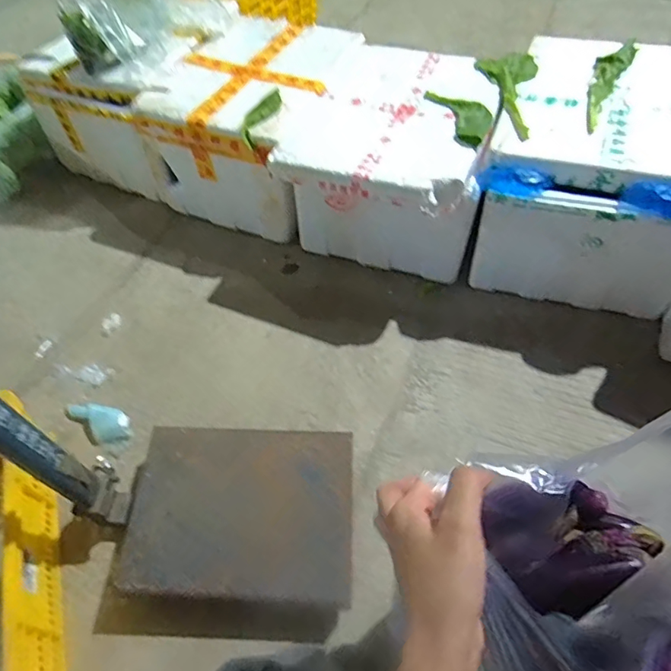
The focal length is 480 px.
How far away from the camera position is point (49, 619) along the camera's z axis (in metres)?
0.805

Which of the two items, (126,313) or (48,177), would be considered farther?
(48,177)

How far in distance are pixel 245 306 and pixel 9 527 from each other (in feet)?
2.331

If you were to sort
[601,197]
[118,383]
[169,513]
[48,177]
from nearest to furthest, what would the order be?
[169,513] → [601,197] → [118,383] → [48,177]

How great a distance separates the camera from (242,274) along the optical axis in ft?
4.410

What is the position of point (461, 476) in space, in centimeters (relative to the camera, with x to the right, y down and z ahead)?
(7.7, 8.7, 30.1)

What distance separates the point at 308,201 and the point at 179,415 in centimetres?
60.3

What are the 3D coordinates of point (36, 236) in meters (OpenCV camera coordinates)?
(-0.916, -0.302, 1.443)

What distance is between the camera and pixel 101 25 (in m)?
1.244

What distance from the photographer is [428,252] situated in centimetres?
119.3

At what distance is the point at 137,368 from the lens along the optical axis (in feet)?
3.746

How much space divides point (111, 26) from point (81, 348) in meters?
0.853

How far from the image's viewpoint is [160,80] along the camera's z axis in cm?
134.3

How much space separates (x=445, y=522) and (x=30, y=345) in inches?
48.16

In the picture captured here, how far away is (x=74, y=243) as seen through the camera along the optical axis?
144.5 centimetres

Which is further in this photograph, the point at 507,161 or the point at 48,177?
the point at 48,177

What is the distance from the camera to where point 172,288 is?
1.342m

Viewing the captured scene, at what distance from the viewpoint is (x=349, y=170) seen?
106.3 centimetres

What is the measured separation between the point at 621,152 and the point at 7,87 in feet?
6.858

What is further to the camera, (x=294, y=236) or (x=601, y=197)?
(x=294, y=236)

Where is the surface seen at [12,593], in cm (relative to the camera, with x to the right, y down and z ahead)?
(-50.7, 40.4, 73.8)

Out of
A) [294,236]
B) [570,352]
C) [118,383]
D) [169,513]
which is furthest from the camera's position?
[294,236]

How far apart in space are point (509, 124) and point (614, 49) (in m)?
0.388
